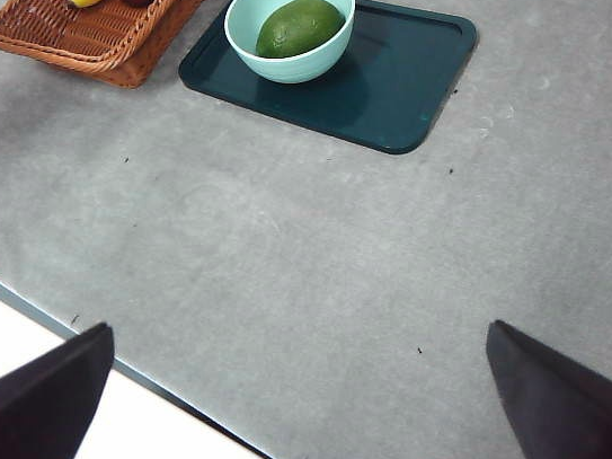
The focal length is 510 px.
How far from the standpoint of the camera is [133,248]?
0.438 m

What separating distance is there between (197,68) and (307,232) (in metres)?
0.232

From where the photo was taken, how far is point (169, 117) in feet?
1.649

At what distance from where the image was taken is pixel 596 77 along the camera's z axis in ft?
1.424

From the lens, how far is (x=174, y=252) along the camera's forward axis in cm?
42.9

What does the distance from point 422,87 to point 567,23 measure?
148 mm

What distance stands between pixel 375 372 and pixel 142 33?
0.371 meters

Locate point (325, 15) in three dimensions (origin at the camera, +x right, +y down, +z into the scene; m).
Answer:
(0.017, -0.196, 0.460)

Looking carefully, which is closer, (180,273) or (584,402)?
(584,402)

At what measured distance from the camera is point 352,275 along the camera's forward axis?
0.391m

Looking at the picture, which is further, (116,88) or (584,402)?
(116,88)

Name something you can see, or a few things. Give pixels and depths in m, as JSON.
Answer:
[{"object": "dark green avocado", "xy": [299, 26], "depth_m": 0.457}, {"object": "dark tray", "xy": [404, 72], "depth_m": 0.470}, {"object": "teal bowl", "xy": [240, 15], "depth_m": 0.477}]

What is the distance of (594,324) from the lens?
345 mm

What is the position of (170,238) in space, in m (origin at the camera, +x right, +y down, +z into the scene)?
(-0.116, 0.008, 0.436)

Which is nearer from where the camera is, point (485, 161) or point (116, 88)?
point (485, 161)

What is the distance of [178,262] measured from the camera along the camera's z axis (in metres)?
0.424

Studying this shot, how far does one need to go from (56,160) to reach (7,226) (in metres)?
0.078

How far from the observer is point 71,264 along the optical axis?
1.451ft
